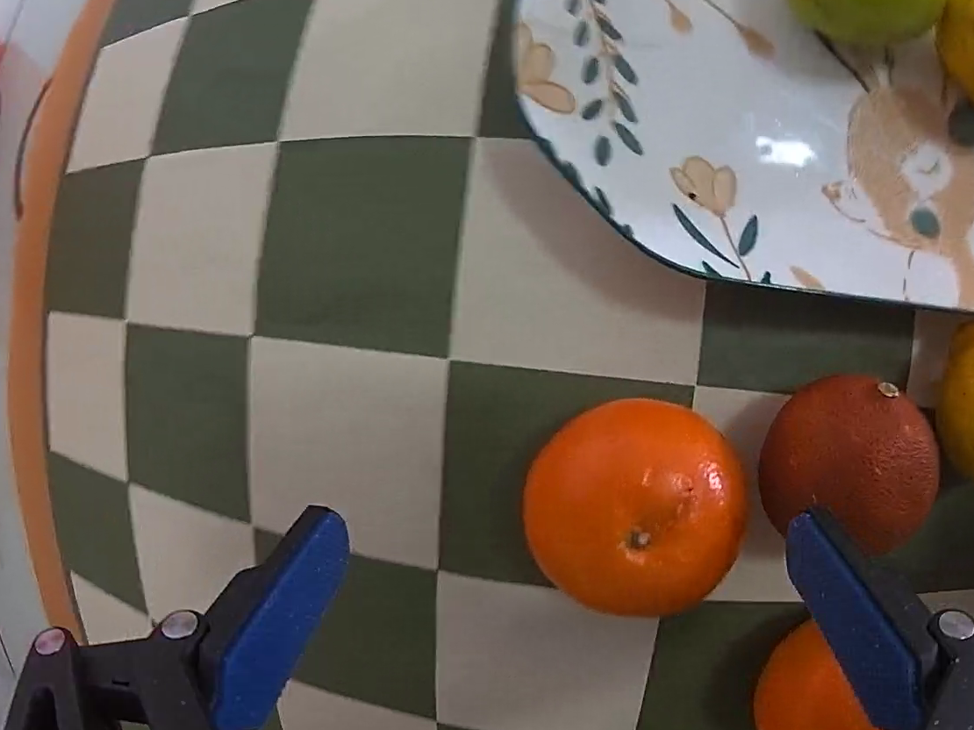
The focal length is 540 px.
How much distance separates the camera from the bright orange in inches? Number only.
4.8
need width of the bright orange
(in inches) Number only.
2.3
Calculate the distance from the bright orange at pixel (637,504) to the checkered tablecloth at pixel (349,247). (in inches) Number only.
4.9
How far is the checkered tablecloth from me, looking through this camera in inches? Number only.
6.8
